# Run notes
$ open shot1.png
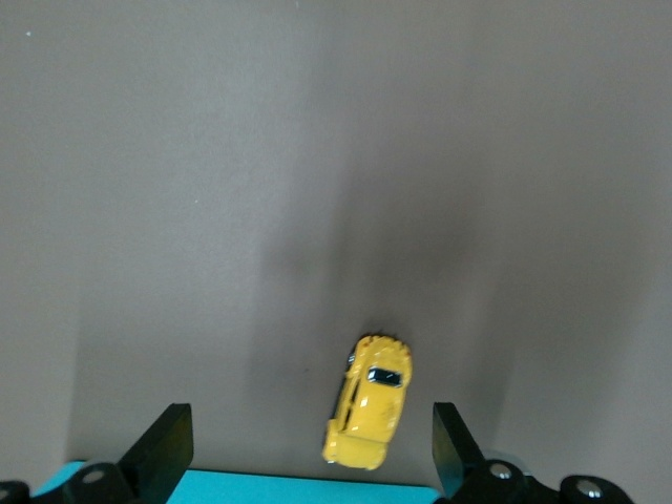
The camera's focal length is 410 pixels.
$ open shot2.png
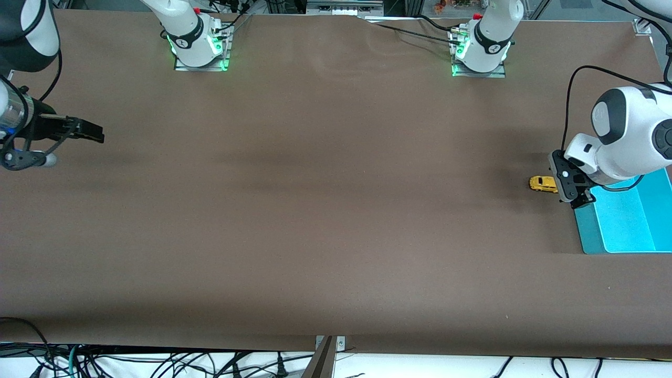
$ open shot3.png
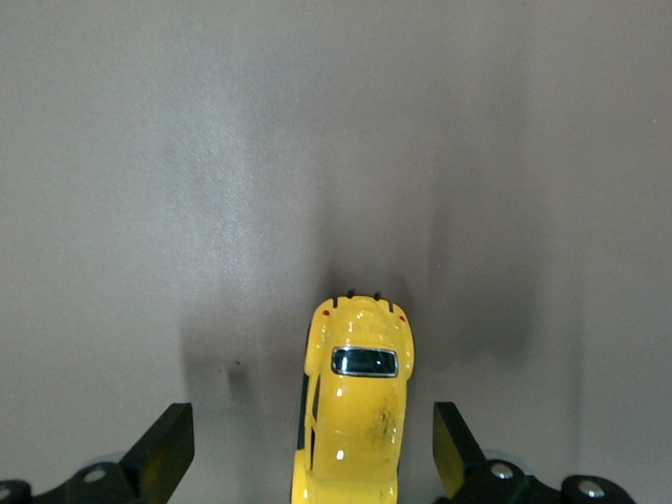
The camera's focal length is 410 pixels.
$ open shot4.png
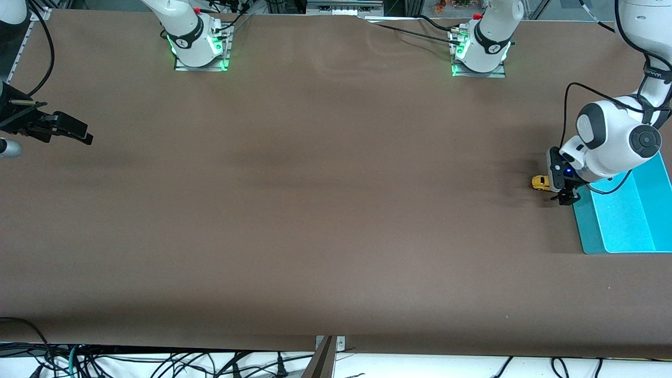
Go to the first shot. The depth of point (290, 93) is 9.9 in.
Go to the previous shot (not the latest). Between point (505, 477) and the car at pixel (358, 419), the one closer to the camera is point (505, 477).
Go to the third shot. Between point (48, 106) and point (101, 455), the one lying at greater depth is point (101, 455).
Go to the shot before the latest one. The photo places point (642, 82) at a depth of 6.6 in.
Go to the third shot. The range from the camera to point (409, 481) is 7.4 in.
